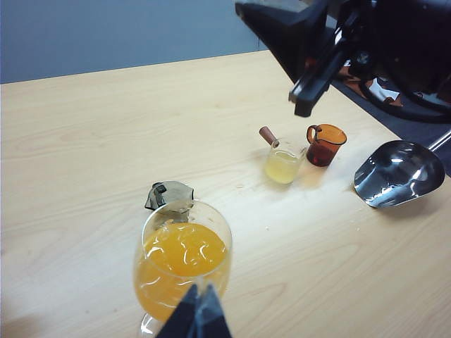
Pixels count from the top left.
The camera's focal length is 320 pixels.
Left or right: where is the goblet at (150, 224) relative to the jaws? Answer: left
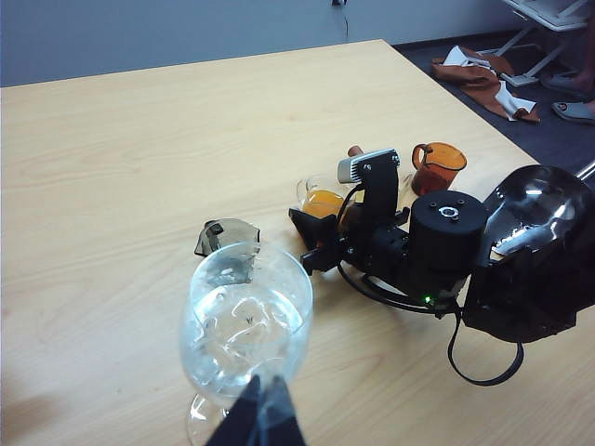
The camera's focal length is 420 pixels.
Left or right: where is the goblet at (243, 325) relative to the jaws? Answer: left
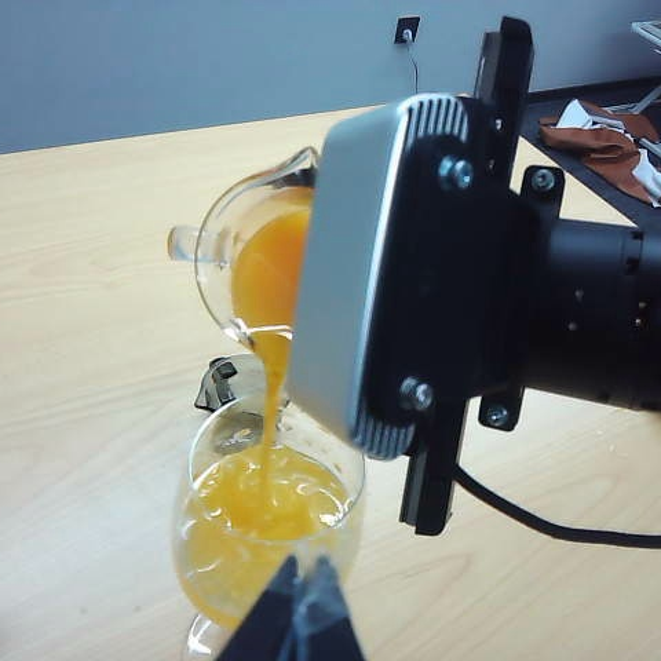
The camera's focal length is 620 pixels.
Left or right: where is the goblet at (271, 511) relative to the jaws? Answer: left
